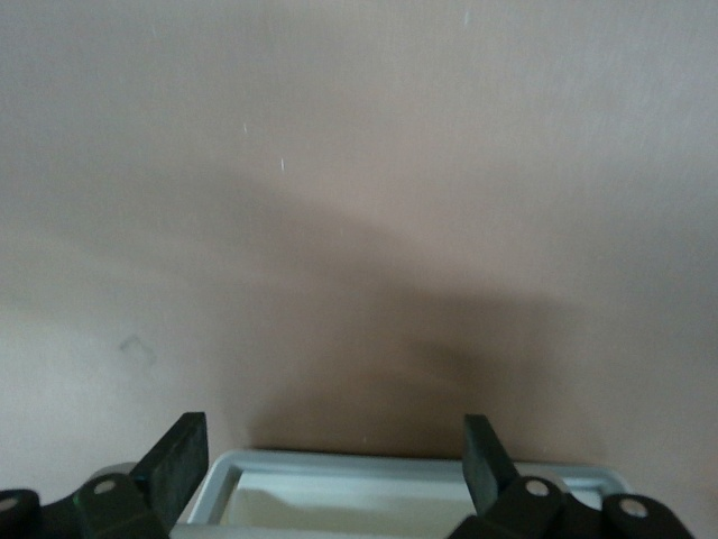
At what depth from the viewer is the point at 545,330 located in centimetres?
25.4

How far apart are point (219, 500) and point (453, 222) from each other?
23.6 centimetres

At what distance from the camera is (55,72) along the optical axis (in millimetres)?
219

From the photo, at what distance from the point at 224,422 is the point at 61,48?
251 millimetres

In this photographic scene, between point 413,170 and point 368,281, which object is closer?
point 413,170

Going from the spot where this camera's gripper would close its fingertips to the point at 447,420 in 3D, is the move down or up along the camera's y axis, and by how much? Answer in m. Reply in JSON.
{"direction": "down", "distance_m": 0.037}

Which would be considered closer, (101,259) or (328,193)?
(328,193)

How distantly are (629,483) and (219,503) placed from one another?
11.13 inches

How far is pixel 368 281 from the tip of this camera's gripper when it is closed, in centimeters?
10.7

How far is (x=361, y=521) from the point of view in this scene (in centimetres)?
31.4

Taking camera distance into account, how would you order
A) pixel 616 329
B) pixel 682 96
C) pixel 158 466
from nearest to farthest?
pixel 158 466
pixel 682 96
pixel 616 329

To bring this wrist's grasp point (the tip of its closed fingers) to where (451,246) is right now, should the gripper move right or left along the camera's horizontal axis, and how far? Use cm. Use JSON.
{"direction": "right", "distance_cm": 5.9}

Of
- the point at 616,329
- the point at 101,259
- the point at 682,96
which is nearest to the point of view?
the point at 682,96

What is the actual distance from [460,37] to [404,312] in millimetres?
146

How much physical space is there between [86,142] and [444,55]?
0.193 m

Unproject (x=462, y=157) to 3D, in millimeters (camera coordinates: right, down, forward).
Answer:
(50, -58, 215)

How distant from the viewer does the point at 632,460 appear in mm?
292

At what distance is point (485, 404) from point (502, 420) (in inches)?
0.70

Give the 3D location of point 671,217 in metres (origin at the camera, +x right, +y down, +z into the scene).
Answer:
(0.155, -0.029, 0.216)

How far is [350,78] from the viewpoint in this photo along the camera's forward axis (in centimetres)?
20.4

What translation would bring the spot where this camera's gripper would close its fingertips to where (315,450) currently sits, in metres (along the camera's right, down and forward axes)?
(-0.025, 0.069, 0.160)

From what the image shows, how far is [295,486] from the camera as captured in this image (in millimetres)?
306

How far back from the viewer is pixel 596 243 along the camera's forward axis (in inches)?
8.91

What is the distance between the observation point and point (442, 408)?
0.953 feet

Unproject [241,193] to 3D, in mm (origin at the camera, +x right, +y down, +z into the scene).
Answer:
(-66, -44, 237)

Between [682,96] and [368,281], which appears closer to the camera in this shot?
[682,96]

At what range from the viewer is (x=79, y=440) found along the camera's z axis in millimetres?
352
